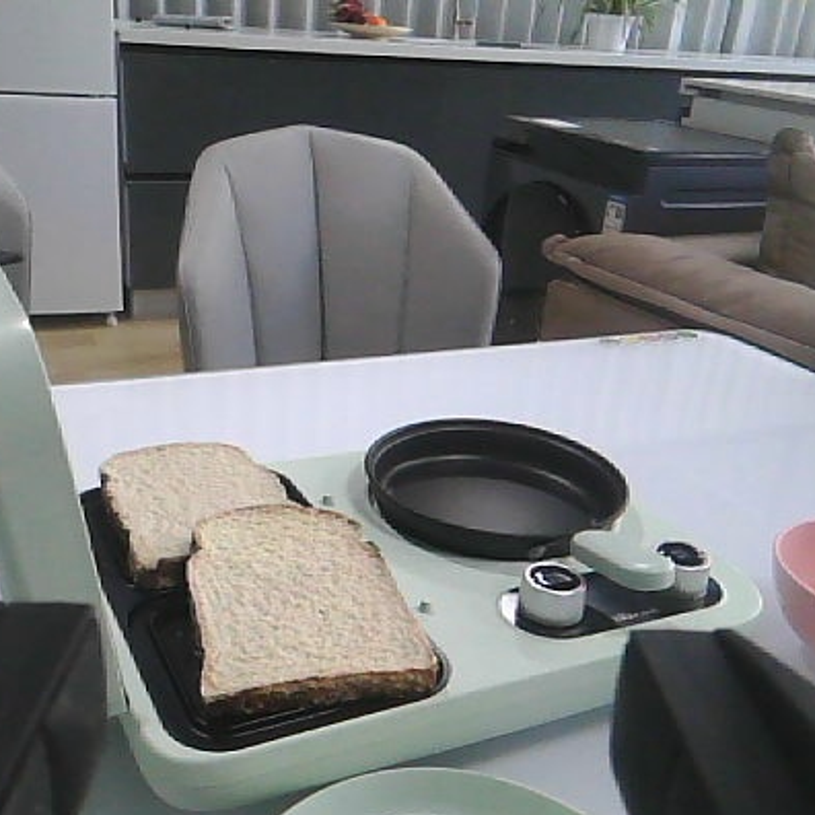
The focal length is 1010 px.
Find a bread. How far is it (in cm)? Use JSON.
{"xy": [307, 622], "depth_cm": 47.9}
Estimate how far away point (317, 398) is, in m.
0.937
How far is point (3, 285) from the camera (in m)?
0.357
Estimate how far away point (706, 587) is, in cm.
55.7
